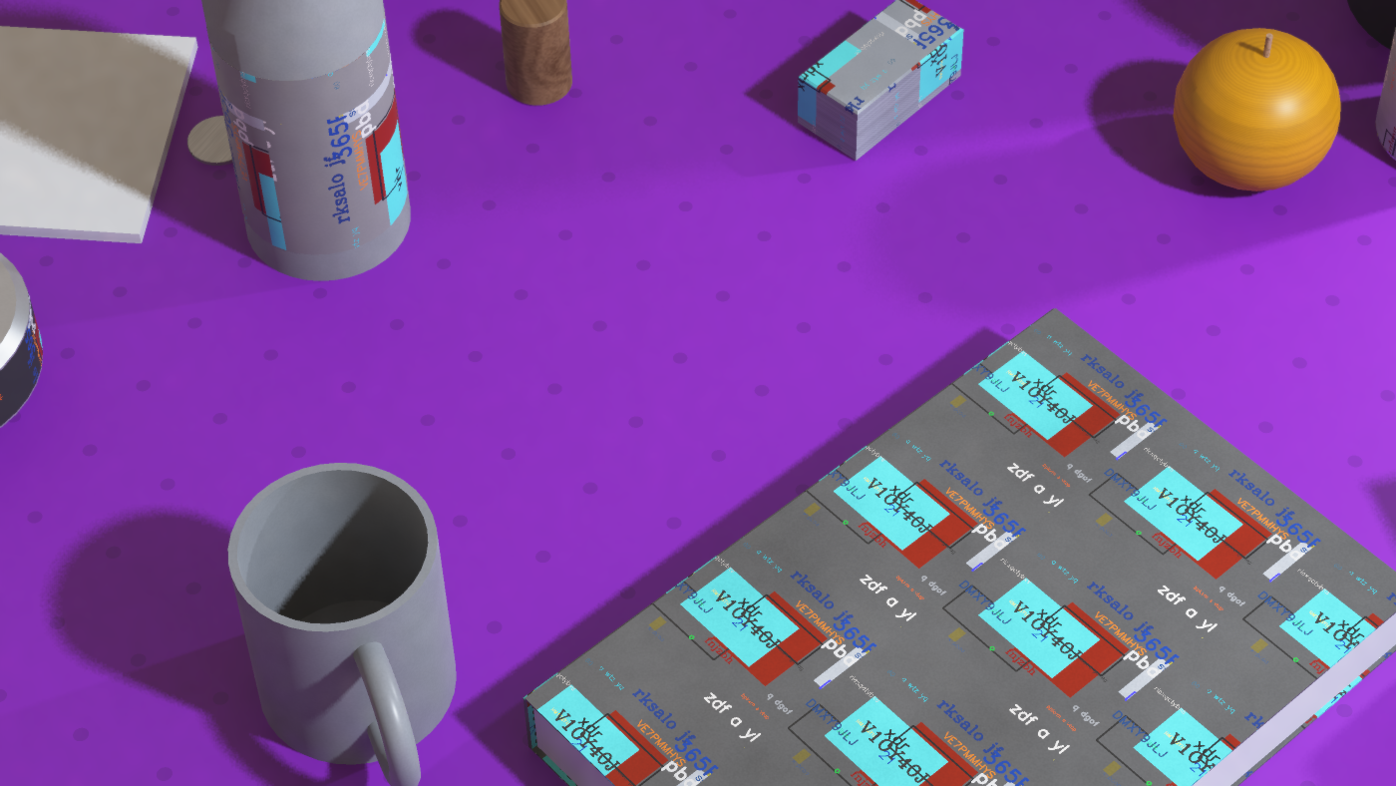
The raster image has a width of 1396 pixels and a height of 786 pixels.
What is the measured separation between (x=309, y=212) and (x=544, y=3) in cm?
13.3

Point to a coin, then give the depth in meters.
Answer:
(210, 142), 1.206 meters

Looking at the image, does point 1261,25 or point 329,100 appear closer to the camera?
point 329,100

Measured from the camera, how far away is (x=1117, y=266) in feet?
3.806

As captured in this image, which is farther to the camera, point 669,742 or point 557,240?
point 557,240

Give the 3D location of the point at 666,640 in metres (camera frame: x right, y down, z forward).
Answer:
(-0.010, 0.082, 1.019)

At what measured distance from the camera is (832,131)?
119.5 cm

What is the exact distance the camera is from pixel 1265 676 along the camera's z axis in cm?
100.6

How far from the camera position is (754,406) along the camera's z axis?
3.676ft

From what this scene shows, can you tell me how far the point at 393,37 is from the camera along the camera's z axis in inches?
49.00

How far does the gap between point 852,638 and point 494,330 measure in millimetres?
208

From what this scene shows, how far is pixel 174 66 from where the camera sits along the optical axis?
122.9cm

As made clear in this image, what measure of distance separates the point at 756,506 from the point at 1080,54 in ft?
0.856

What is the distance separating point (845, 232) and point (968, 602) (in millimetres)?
200

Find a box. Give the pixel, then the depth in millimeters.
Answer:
(879, 77), 1187 millimeters

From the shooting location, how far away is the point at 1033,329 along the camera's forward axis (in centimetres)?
110.1

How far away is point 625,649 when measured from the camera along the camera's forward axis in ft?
3.336

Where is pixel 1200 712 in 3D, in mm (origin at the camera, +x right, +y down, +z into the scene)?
(163, 104, 997)

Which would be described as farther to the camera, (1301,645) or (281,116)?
(281,116)
